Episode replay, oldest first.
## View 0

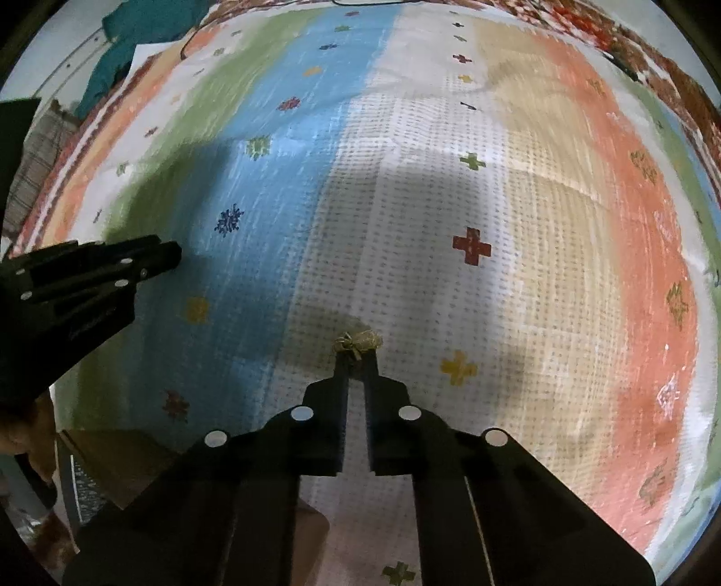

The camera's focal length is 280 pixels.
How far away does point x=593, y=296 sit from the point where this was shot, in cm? 11.4 cm
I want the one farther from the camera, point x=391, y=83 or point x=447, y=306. point x=391, y=83
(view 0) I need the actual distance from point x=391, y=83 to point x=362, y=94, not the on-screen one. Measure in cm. 2.8 cm
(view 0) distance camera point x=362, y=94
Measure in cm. 17.1 cm
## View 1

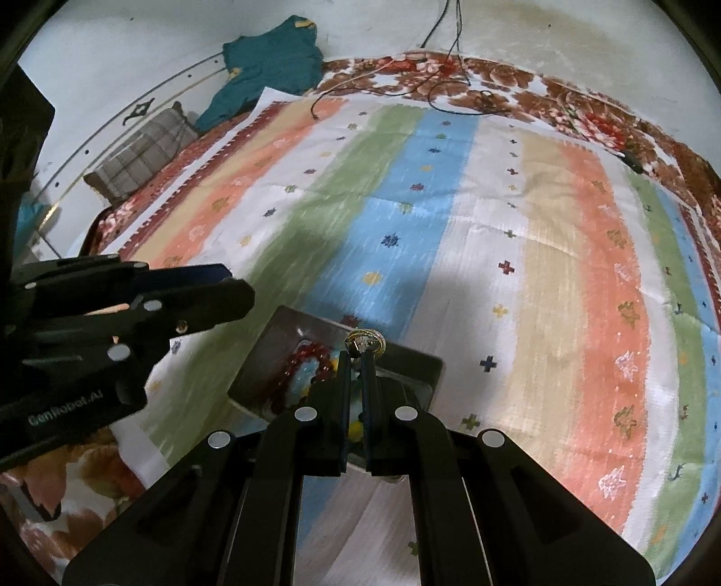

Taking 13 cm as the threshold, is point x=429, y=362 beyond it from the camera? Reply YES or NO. YES
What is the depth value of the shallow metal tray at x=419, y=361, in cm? 18.4 cm
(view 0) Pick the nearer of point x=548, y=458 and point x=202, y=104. point x=548, y=458
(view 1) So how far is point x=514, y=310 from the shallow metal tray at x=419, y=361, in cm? 14.1 cm
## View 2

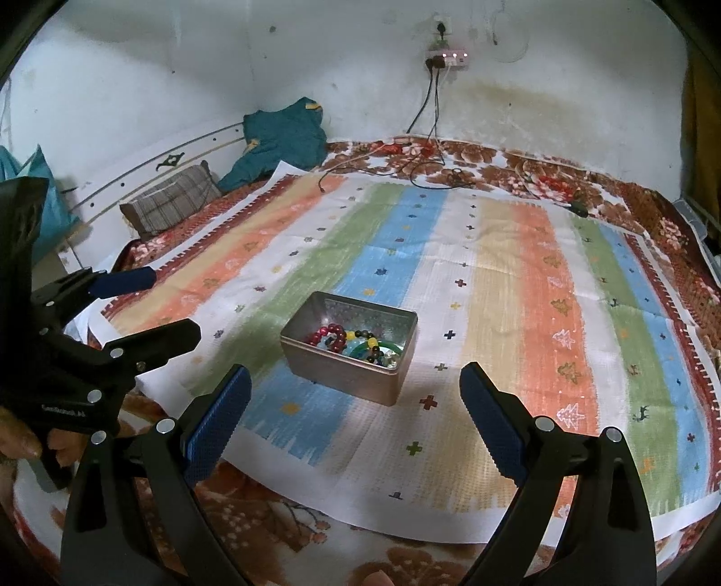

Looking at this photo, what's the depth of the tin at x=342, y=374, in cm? 29.3 cm
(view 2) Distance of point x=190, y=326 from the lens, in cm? 12.2 cm
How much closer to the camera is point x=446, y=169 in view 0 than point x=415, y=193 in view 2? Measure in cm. 61.4 cm
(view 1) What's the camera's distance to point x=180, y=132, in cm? 62.8 cm
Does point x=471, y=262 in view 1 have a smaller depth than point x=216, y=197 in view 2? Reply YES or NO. YES
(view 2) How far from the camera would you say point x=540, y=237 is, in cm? 54.7 cm
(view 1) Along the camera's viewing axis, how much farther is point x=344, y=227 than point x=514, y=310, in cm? 9.7 cm
